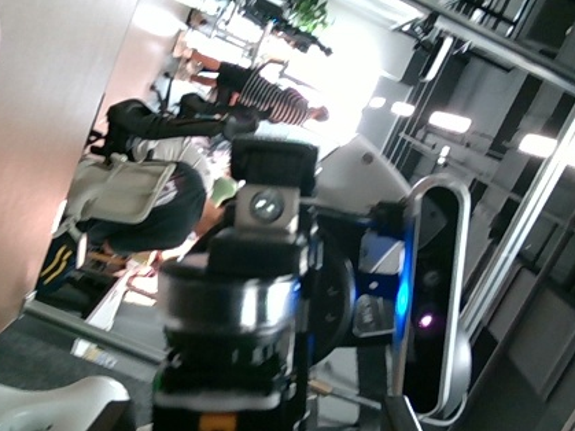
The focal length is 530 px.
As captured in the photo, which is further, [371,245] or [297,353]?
[371,245]

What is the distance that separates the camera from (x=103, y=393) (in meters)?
0.88

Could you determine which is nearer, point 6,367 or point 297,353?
point 297,353

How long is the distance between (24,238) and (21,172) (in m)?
0.24

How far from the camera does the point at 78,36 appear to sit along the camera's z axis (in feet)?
3.65

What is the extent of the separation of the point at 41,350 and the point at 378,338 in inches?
54.51

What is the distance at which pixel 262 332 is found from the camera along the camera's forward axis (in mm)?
132

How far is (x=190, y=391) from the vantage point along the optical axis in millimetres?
137

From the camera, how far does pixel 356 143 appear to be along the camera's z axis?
391 mm

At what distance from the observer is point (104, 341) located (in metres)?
1.48

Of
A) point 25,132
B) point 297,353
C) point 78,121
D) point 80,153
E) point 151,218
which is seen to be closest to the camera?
point 297,353

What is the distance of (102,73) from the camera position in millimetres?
1348

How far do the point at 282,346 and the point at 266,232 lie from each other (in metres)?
0.03

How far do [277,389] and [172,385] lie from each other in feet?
0.09

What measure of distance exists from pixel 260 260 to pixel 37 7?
941 mm

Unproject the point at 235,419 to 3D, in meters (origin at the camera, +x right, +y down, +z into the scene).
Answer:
(-0.013, 0.052, 0.136)

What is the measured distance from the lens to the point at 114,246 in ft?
7.69

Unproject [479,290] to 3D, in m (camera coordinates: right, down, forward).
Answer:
(0.512, 0.199, 1.407)

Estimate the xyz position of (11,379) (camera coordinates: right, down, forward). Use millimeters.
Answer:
(-679, 404, 1307)

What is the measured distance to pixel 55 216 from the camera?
4.787 ft

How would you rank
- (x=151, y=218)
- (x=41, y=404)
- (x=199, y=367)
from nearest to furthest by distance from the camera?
(x=199, y=367)
(x=41, y=404)
(x=151, y=218)

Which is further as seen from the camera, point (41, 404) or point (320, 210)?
point (41, 404)

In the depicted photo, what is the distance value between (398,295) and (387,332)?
1.40 inches
